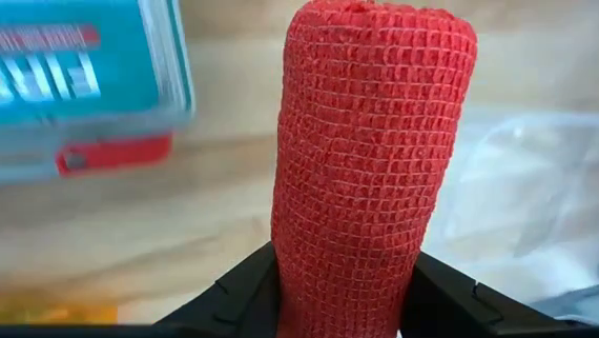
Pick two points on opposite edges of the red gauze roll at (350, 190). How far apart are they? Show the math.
True span ≈ 3.7 cm
Endpoints: (274, 184), (436, 198)
Span in the image = √((436 − 274)² + (198 − 184)²) = 163 px
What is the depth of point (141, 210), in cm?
17.5
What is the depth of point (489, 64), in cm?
19.4
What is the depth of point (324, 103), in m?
0.066
